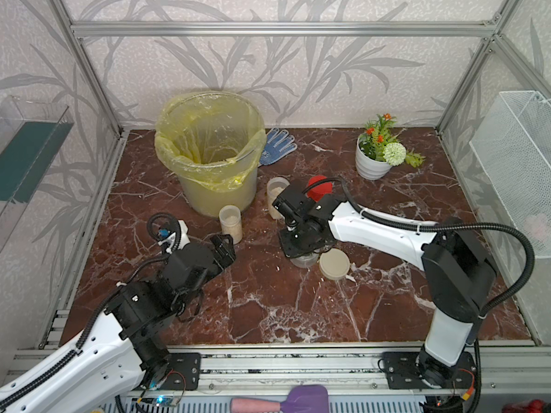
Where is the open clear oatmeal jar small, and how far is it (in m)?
(231, 214), 0.883 m
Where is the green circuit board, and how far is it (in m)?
(153, 402), 0.717 m
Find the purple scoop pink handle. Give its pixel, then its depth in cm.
(303, 403), 70.5 cm
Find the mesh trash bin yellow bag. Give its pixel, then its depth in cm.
(214, 144), 103.5 cm
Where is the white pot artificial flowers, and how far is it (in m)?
(377, 148), 0.983 m
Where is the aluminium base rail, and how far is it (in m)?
(164, 370), 0.669 m
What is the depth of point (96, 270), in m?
0.905
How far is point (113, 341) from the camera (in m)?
0.492
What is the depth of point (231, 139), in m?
1.030
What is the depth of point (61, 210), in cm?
95.6
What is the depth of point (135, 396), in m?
0.724
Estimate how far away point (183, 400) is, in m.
0.718
